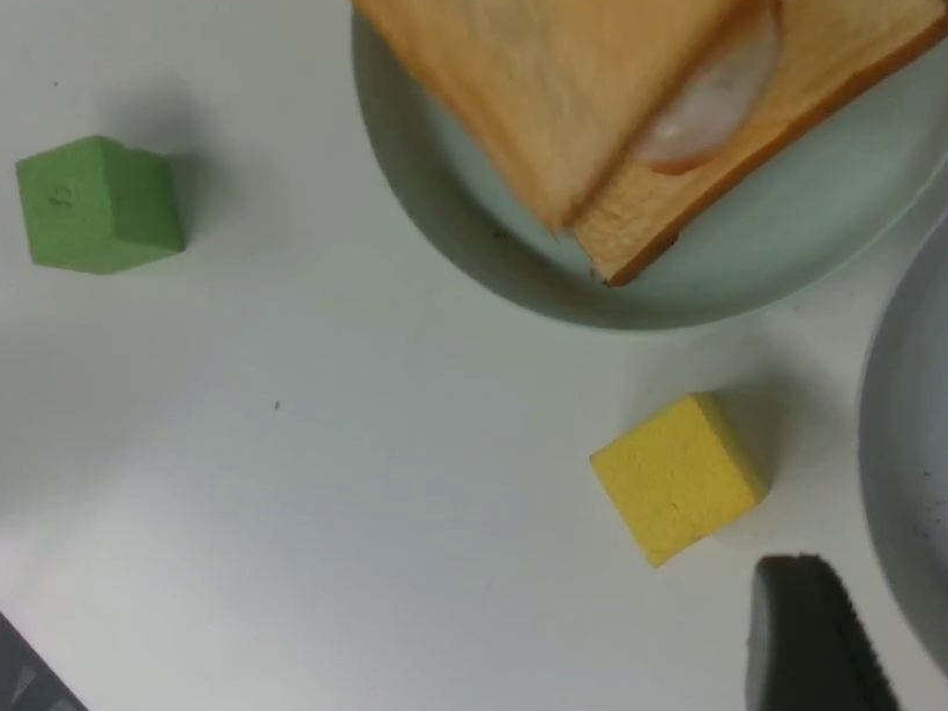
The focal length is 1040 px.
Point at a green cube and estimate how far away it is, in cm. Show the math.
Location: (99, 203)
Endpoints: (87, 137), (113, 272)
Span in pixels = √((113 - 87)² + (272 - 137)²) = 137 px
Actual span ≈ 4.8 cm
Distance from the camera = focal length × actual span / span in pixels = 1040 × 4.8 / 137 = 36.4 cm
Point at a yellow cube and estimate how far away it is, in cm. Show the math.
Location: (679, 474)
Endpoints: (619, 513), (738, 440)
Span in pixels = √((738 - 619)² + (513 - 440)²) = 140 px
Actual span ≈ 3.8 cm
Distance from the camera = focal length × actual span / span in pixels = 1040 × 3.8 / 140 = 28.2 cm
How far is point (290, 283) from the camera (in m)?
0.358
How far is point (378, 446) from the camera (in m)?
0.348
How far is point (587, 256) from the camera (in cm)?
32.5
